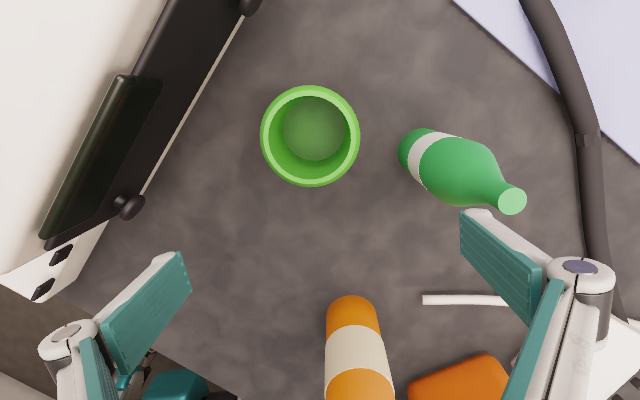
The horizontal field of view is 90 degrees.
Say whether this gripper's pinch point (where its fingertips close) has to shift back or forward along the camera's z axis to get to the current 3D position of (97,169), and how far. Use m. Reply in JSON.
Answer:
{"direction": "forward", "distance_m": 0.051}

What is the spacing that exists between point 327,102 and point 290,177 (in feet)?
0.375

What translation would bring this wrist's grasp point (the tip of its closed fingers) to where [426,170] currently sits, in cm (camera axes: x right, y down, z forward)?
(8.5, -5.1, 8.6)

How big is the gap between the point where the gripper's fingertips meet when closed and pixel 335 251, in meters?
0.236

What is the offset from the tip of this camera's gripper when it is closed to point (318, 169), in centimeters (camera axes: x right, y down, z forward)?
(-0.1, -5.7, 14.2)

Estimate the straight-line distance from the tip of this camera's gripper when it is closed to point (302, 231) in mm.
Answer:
226

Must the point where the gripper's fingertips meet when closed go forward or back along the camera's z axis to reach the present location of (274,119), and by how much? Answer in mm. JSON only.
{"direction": "forward", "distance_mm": 104}

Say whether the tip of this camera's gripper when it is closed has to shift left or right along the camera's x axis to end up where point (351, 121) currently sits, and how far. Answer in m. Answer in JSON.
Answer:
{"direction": "right", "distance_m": 0.026}

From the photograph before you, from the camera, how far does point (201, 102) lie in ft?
1.162

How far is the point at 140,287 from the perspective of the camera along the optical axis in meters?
0.139

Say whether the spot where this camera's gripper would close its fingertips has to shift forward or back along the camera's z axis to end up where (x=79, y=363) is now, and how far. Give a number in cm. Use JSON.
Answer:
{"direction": "back", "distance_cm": 7.2}

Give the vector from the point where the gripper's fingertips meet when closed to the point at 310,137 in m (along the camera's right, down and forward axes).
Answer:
(-0.010, -0.096, 0.184)

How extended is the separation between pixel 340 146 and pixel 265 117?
115 millimetres

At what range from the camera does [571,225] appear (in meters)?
0.384

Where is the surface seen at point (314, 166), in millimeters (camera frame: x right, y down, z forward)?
(-6, -34, 330)

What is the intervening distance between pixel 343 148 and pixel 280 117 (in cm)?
6.8

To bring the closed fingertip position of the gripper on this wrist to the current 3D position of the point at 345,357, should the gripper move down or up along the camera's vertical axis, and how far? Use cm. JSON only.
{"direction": "down", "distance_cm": 12.9}

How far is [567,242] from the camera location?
15.39 inches

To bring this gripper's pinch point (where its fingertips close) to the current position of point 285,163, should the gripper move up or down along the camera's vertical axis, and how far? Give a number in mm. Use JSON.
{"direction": "up", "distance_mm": 61}

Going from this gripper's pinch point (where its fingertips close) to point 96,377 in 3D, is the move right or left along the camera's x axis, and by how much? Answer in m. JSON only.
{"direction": "left", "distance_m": 0.063}
